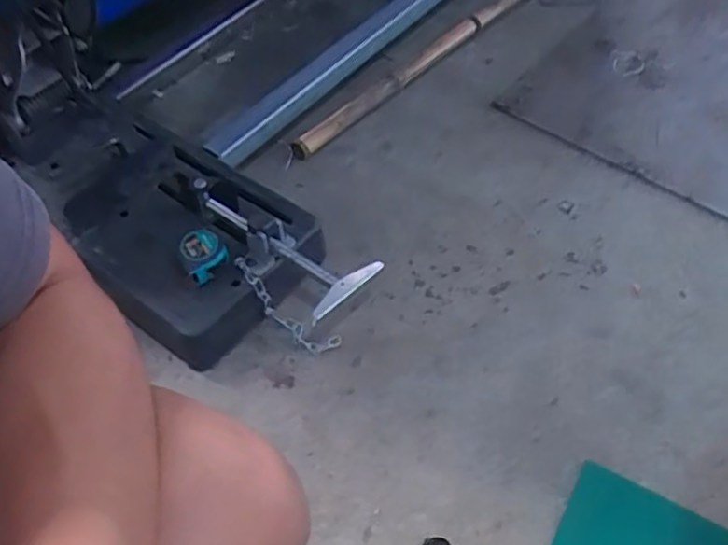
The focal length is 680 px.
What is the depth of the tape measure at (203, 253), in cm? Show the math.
Edges: (181, 238), (213, 278)
Actual size ≈ 6.2 cm
Size in pixels = √((213 − 181)² + (278 − 238)²) = 51 px
Distance = focal length × actual size ÷ size in pixels = 680 × 6.2 ÷ 51 = 82.7 cm
